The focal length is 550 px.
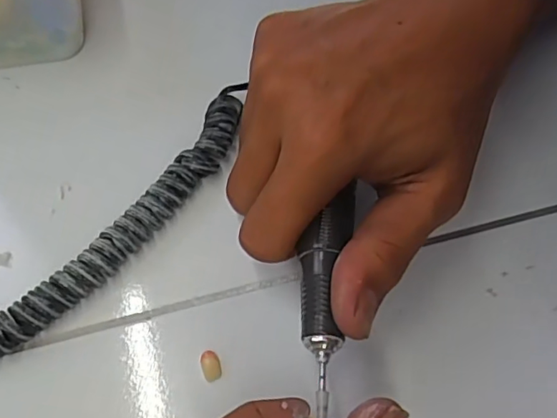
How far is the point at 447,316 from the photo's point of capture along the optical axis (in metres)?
0.24

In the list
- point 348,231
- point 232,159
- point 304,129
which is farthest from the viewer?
point 232,159

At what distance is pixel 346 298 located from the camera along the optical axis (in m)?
0.19

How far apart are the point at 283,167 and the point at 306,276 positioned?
0.04 meters

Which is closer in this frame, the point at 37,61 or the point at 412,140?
the point at 412,140

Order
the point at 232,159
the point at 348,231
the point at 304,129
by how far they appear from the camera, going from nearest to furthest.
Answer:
1. the point at 304,129
2. the point at 348,231
3. the point at 232,159

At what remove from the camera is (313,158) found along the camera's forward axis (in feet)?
0.64

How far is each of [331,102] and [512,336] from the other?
0.13 m

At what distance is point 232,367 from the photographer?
0.23 m

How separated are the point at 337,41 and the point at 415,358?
134mm

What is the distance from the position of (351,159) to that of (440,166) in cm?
3.5

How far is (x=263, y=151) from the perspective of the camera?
219 mm

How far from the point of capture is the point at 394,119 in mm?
199

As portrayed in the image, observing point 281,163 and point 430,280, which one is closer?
point 281,163

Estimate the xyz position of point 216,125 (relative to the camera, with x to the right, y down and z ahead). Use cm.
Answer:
(-3.0, -4.0, 26.5)

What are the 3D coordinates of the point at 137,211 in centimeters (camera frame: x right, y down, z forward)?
(-6.3, 0.1, 24.5)

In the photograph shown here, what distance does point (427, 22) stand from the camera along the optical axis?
0.21m

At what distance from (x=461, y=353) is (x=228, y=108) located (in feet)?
0.52

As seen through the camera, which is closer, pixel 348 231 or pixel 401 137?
pixel 401 137

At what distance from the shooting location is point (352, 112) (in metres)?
0.20

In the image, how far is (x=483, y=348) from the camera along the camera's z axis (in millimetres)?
237

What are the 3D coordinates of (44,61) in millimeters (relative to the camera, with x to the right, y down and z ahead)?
(-129, -81, 301)
